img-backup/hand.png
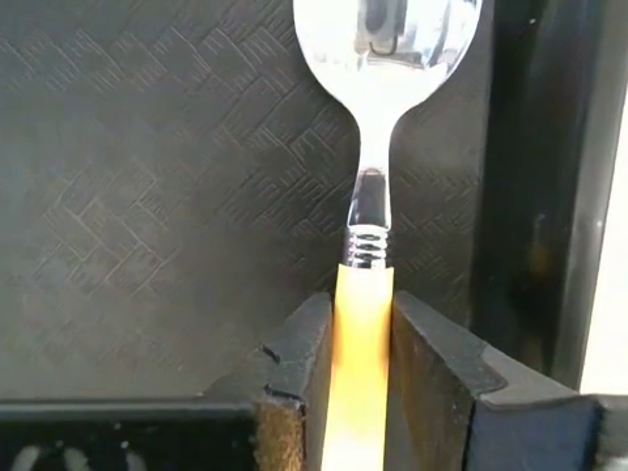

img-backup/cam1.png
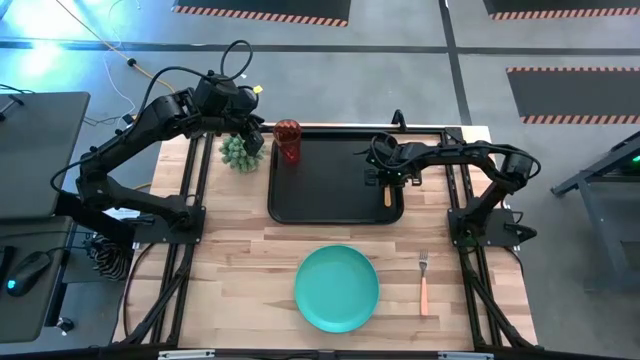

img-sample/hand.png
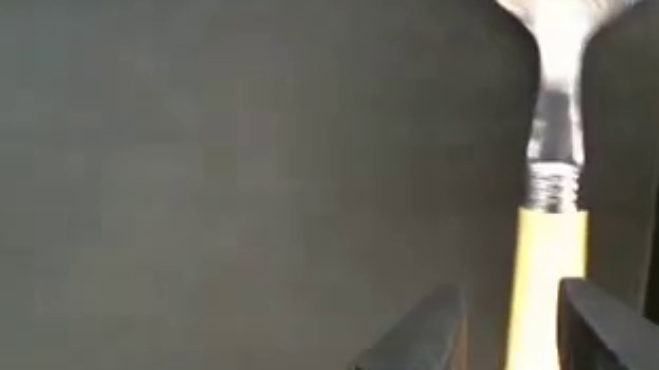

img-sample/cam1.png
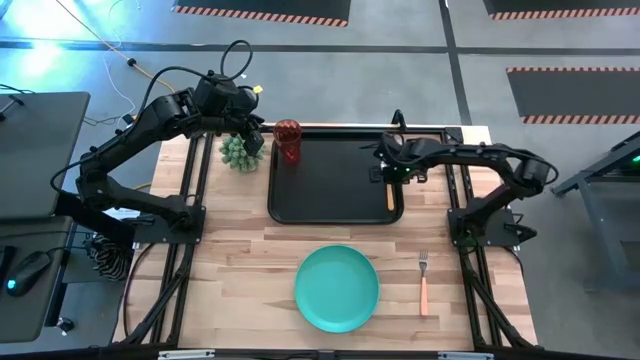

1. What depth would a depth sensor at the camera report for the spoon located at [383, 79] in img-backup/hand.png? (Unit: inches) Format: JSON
{"estimate_in": 3.9}
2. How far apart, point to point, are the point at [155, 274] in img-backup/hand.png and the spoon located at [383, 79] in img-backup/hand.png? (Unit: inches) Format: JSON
{"estimate_in": 3.3}
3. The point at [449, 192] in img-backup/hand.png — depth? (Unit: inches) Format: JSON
{"estimate_in": 4.4}
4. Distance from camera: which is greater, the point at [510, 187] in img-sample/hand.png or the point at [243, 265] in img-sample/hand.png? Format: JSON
{"estimate": "point at [243, 265] in img-sample/hand.png"}
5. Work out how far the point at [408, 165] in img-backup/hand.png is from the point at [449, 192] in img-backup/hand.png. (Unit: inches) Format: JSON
{"estimate_in": 0.5}
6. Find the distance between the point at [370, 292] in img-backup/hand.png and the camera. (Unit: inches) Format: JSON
{"estimate_in": 3.9}
